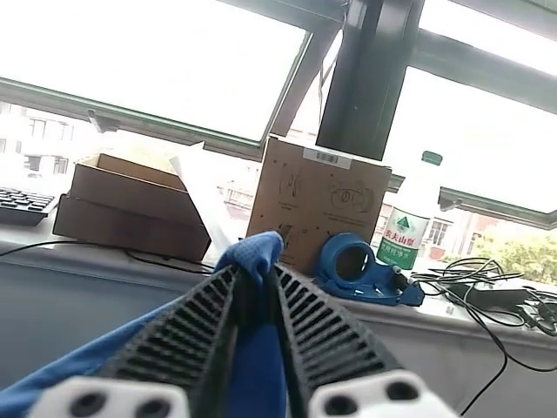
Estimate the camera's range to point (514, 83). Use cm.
Roughly 72.6 centimetres from the viewpoint.
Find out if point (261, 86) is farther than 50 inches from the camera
Nope.
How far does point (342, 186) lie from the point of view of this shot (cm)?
Somewhere near 56.8 centimetres.
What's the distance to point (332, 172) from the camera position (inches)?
Depth: 22.2 inches.
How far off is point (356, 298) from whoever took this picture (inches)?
Approximately 22.2 inches.
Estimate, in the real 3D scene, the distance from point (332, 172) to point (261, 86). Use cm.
Around 32.1 centimetres, point to point.
